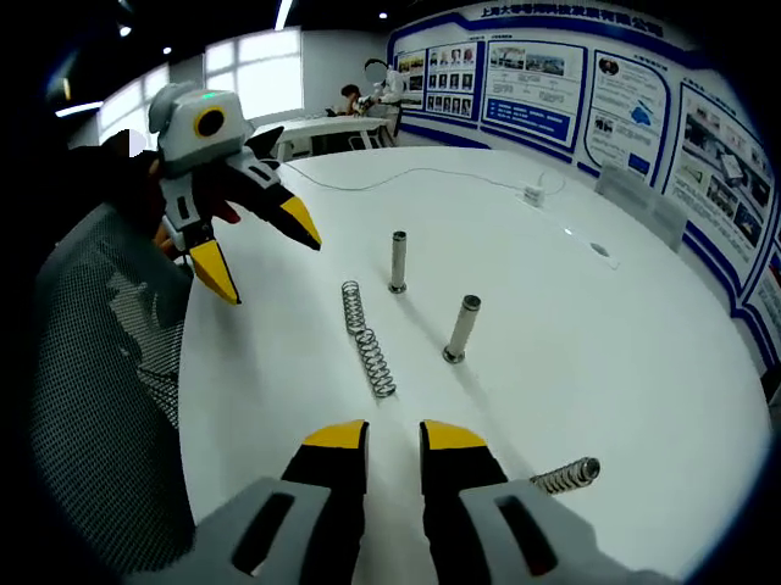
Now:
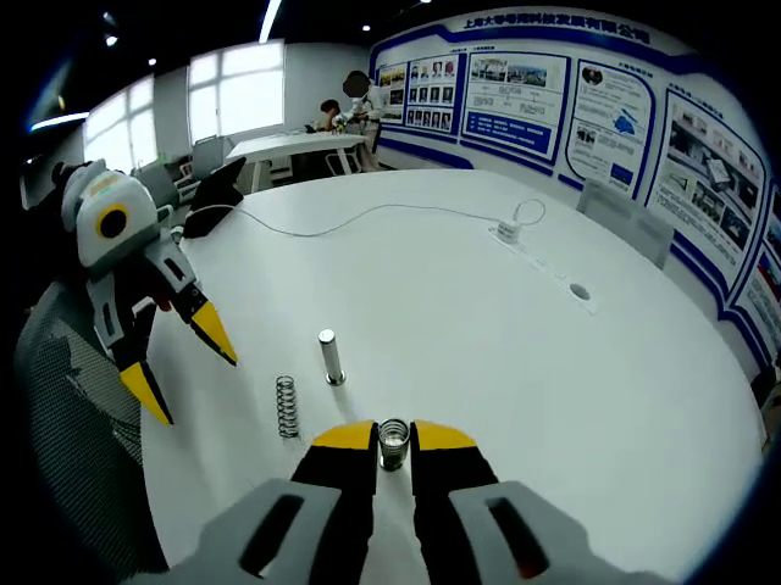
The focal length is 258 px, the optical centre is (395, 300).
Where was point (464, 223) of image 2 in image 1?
[493, 188]
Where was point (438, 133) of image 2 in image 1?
[459, 119]
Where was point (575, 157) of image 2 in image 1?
[594, 146]
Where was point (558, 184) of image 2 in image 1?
[577, 171]
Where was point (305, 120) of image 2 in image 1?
[325, 104]
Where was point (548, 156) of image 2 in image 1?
[567, 144]
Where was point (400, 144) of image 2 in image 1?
[421, 129]
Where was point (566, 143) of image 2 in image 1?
[585, 131]
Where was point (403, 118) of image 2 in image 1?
[423, 104]
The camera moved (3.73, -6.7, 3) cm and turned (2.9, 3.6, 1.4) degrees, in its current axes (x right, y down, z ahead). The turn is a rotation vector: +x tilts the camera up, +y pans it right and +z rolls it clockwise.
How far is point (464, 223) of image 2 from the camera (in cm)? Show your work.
In image 1: (493, 188)
Lens distortion: too large to triangulate
Depth ~ 48.4 cm
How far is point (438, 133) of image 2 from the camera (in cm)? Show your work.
In image 1: (459, 119)
Lens distortion: too large to triangulate
Depth ~ 269.5 cm
